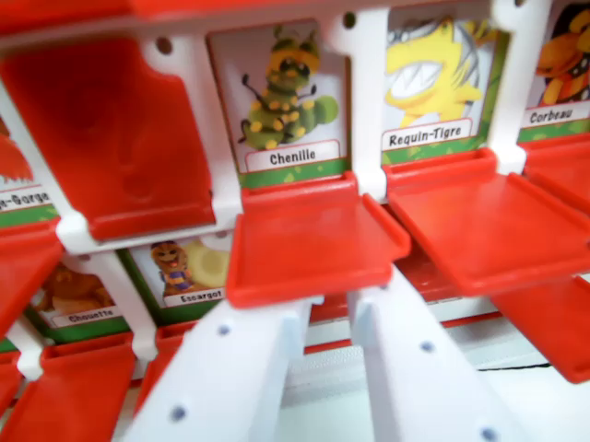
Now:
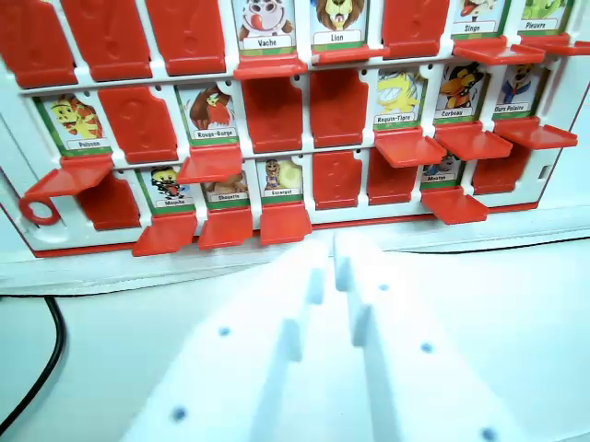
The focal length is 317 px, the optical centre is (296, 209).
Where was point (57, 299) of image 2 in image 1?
out of view
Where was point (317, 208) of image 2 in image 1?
hidden
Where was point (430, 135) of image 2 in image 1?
[517, 170]
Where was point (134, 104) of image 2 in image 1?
out of view
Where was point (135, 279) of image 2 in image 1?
out of view
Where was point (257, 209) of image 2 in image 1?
[144, 342]
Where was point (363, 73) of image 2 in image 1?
[348, 23]
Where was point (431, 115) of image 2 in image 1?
[516, 122]
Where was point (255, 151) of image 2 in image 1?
[100, 238]
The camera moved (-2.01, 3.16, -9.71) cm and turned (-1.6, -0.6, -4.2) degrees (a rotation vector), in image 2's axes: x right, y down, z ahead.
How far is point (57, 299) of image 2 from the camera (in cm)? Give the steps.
Same point in image 1: out of view, so can't triangulate
Estimated depth ≈ 21.0 cm
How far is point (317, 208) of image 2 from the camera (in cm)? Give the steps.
Same point in image 1: hidden, so can't triangulate
Estimated depth ≈ 19.2 cm
